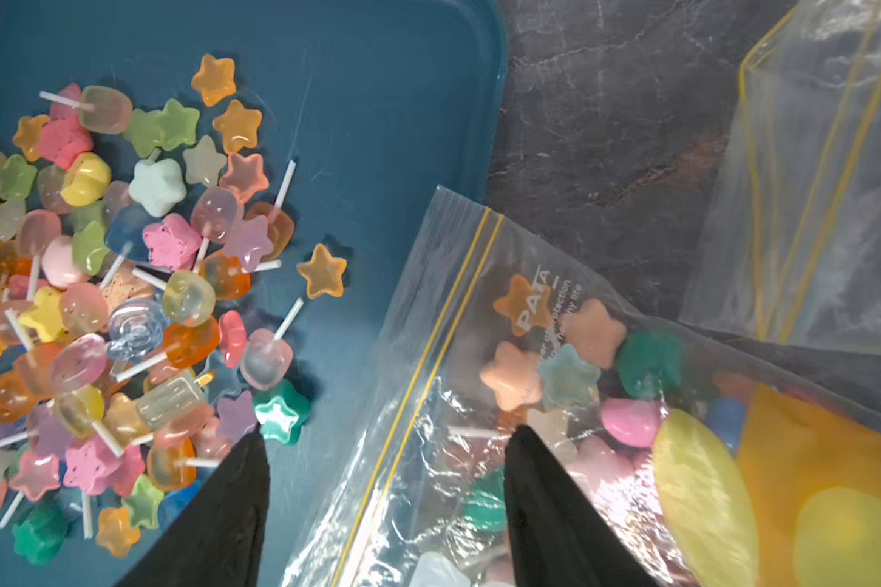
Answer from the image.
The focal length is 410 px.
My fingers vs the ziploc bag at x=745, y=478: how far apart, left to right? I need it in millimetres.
About 118 millimetres to the right, I think.
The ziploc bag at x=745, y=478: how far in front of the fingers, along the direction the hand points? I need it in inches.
0.9 inches from the fingertips.
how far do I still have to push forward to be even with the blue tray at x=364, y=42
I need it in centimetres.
It's 13.2 centimetres.
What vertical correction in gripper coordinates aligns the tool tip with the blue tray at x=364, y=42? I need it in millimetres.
Shift 77 millimetres up.
